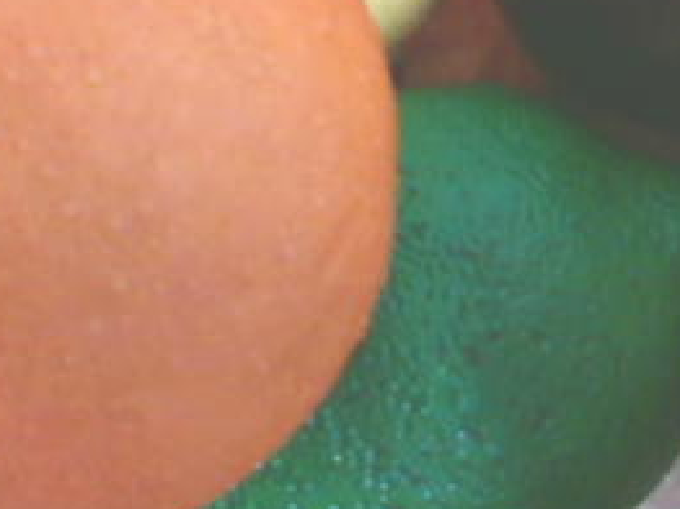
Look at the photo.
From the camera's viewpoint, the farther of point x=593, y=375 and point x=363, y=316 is point x=593, y=375.
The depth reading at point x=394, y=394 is 16.8cm.
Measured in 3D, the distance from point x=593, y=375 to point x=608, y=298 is 0.8cm.
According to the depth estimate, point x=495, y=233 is 17.1cm from the camera.
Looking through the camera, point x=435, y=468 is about 16.9cm away.
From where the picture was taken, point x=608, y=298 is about 17.3cm away.
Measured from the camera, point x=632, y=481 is 17.8cm away.
